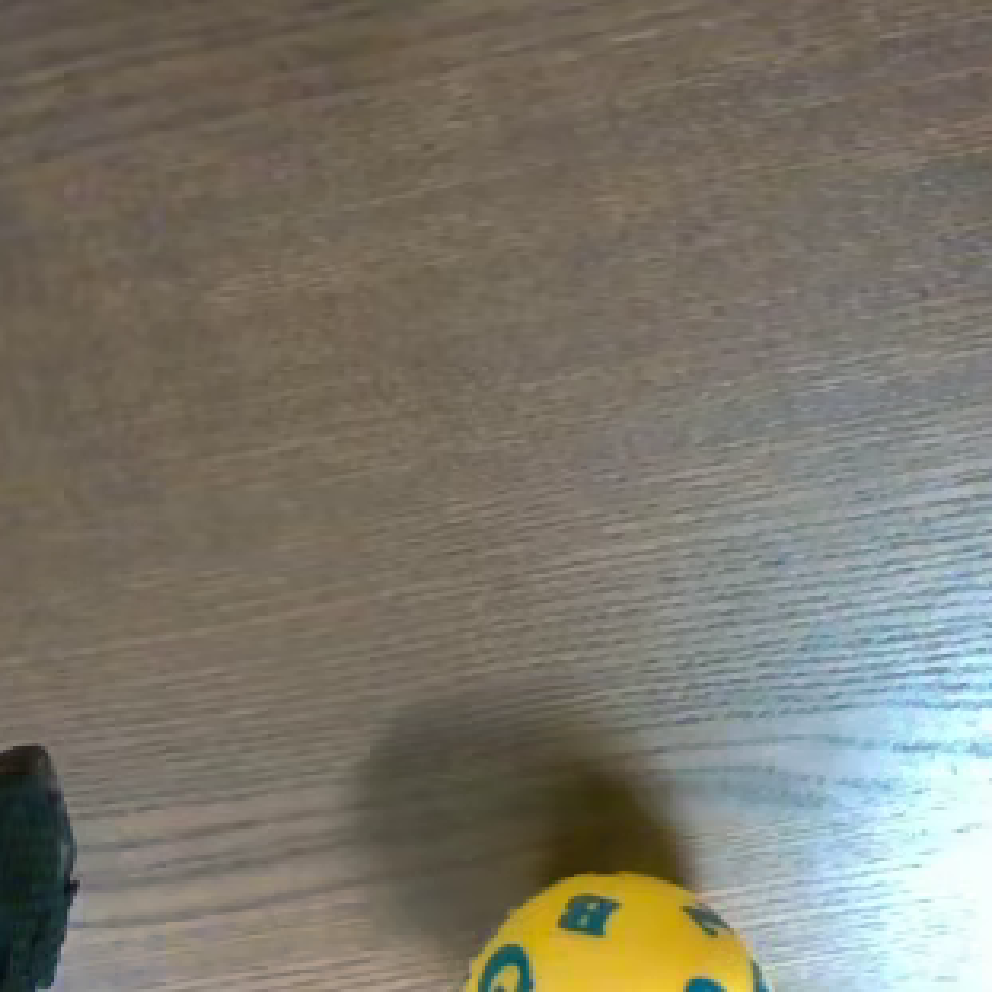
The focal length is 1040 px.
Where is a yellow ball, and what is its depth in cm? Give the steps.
Position in the image: (614, 942)
Opposite edges: (492, 939), (741, 939)
Size in pixels = 741 - 492 = 249 px
Actual size: about 4.9 cm
Depth = focal length * actual size / size in pixels = 1040 * 4.9 / 249 = 20.5 cm
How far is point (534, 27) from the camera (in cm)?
20.3
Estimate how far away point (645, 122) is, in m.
0.206
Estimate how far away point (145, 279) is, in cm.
21.1
